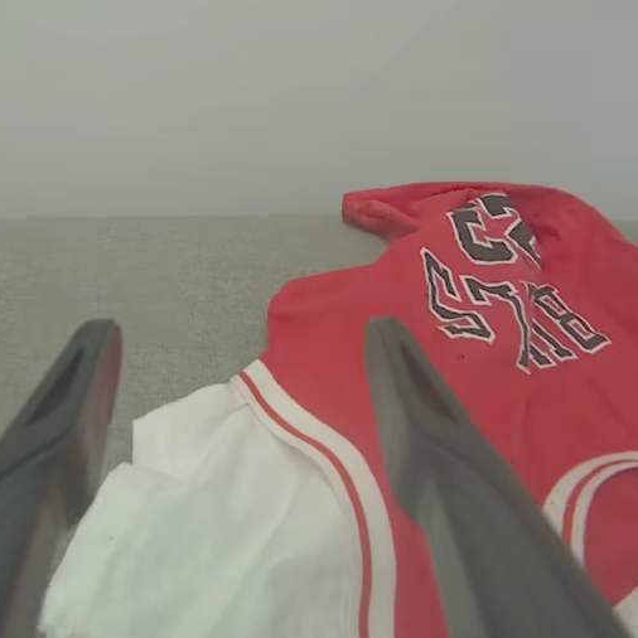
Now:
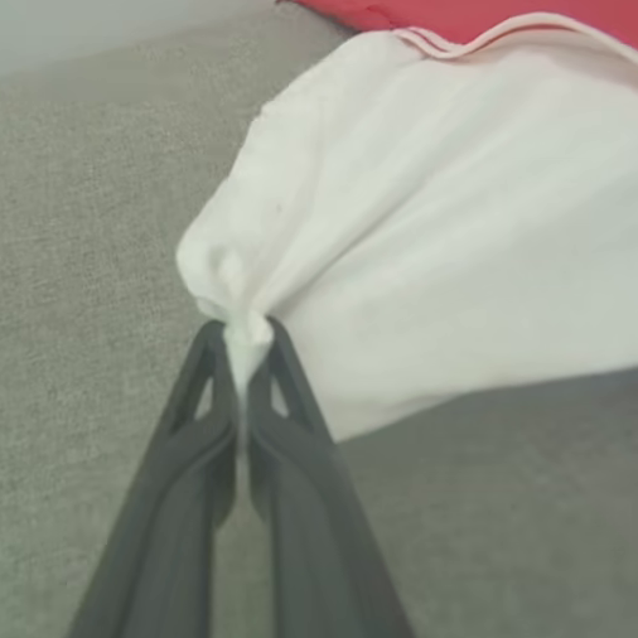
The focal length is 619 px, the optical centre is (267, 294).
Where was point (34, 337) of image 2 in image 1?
out of view
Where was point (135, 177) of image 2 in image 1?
[56, 294]
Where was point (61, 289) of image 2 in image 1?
out of view
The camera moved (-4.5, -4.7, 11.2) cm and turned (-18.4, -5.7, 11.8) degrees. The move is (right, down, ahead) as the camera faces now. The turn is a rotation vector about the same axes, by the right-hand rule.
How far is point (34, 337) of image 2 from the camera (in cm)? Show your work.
Match in image 1: out of view, so can't triangulate
Estimated depth ≈ 19.1 cm
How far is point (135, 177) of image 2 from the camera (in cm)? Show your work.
Match in image 1: (56, 294)
Lens distortion: small
Corrected for the turn = (56, 294) rotated by (18.4, 5.7, -11.8) degrees = (99, 131)
Disparity in y = 131 - 177 = -46 px
Pixels from centre = 131 - 294 = -163 px
Depth = (focal length × move down - pixels from centre × move ahead) / disparity = (619 × (-4.7) - (-163) × 11.2) / (-46) = (-2909.3 - (-1825.6)) / (-46) = -1083.7 / (-46) = 23.6 cm
